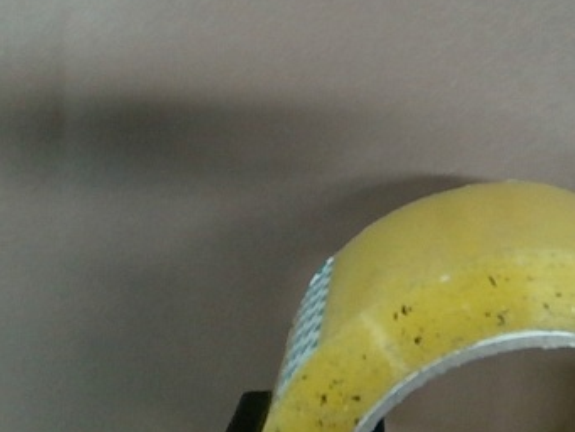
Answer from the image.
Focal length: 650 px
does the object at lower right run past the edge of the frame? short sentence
Yes, it's cut off by the edge of the frame.
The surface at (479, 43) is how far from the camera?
17 cm
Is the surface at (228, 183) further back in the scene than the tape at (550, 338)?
yes
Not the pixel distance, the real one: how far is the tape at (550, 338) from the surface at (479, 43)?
9 cm
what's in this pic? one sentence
A partly visible roll of yellowish tape sits at the lower right against a plain, dull grayish-brown surface with soft shadows.
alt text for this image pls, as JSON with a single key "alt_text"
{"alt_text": "Close-up of part of a yellowish roll of tape with dark specks against a plain grayish-brown surface"}
